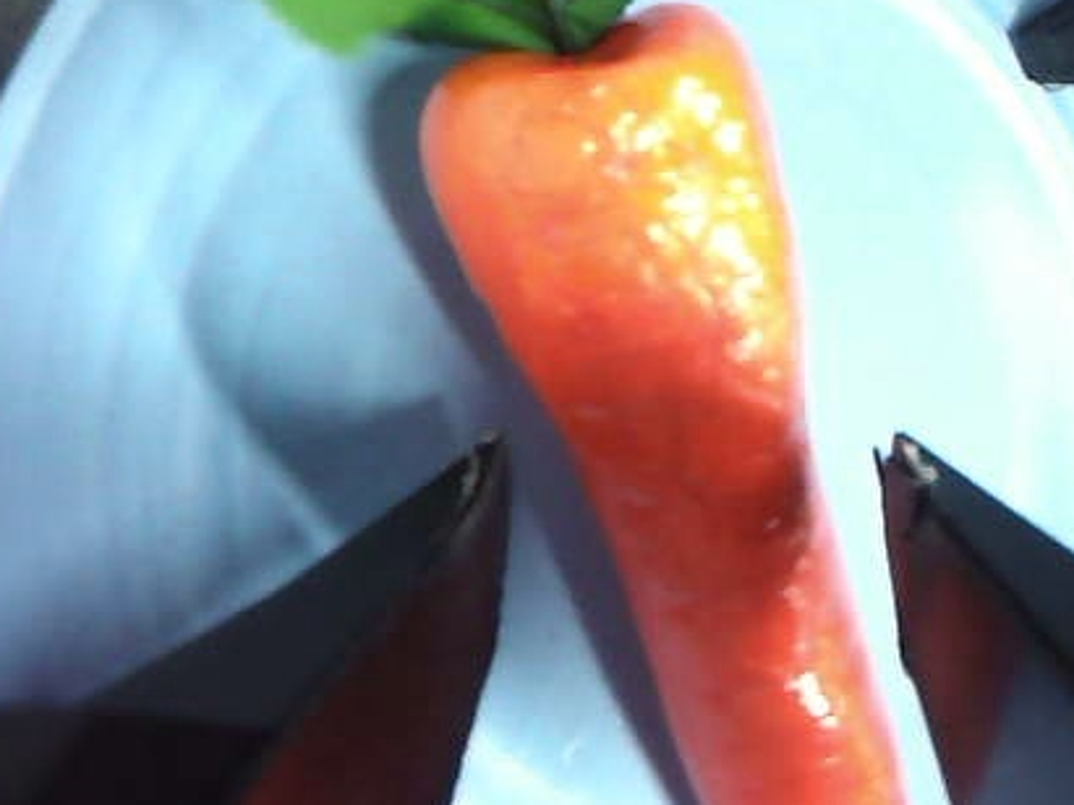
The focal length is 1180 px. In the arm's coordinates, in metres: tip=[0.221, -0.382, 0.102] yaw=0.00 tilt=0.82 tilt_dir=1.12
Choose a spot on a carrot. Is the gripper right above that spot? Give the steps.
Carrot: at (667, 369)
Going straight down, the gripper lands at: (623, 504)
Offset right in the image ~ 0.001 m
Offset up in the image ~ 0.015 m
Image right, in the arm's axes = (cos(yaw), sin(yaw)) = (cos(0.00), sin(0.00)) = (1.000, 0.000)
Image up, in the arm's axes = (-sin(yaw), cos(yaw)) = (0.000, 1.000)
Move = offset right * image right + offset up * image up = 0.001 * (1.000, 0.000) + 0.015 * (0.000, 1.000) = (0.001, 0.015) m
Goal = tip + move = (0.221, -0.382) + (0.001, 0.015) = (0.222, -0.367) m
Distance to move = sqrt(0.001**2 + 0.015**2) = 0.015 m
Lined up (within 0.02 m)? 0.015 < 0.02, so yes
